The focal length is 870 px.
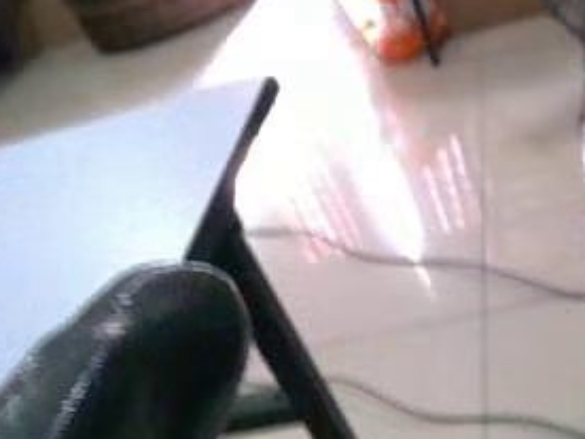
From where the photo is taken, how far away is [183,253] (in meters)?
0.433

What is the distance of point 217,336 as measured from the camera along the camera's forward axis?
93mm

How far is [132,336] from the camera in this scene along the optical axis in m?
0.080

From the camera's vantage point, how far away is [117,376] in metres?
0.076

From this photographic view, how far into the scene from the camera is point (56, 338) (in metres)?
0.081

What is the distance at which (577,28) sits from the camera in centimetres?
73.0

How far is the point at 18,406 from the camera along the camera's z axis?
73 millimetres
